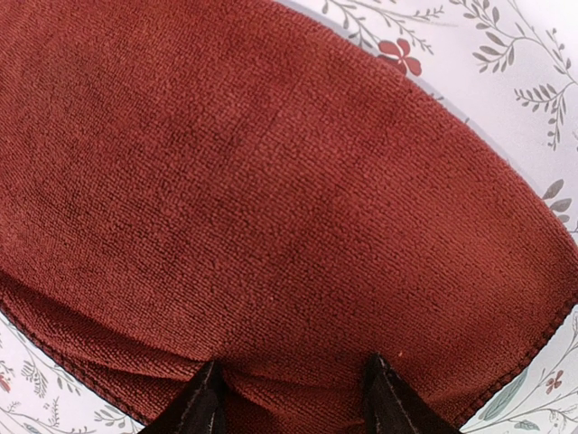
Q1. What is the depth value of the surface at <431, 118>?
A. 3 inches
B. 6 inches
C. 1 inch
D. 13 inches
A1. A

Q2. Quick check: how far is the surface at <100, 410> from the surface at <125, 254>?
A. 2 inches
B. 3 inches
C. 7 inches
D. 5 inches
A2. B

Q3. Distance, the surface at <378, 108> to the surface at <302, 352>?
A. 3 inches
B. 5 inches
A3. A

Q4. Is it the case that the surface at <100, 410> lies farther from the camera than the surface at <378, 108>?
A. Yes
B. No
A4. A

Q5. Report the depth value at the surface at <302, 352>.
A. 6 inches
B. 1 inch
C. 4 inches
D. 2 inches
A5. C

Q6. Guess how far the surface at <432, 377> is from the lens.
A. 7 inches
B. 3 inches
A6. B

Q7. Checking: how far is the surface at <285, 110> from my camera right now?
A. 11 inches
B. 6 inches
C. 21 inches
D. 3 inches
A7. D

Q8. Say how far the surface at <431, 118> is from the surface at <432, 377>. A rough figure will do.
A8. 3 inches

